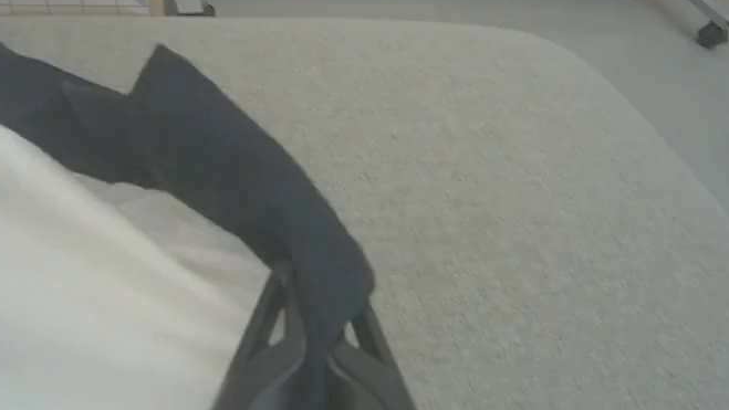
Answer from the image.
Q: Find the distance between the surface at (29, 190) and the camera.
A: Depth: 174 millimetres.
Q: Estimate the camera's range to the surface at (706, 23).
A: Around 1331 millimetres.
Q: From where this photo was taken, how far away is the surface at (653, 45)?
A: Estimated at 1291 millimetres.
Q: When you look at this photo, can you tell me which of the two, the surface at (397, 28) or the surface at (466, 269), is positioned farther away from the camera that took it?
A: The surface at (397, 28) is further away.
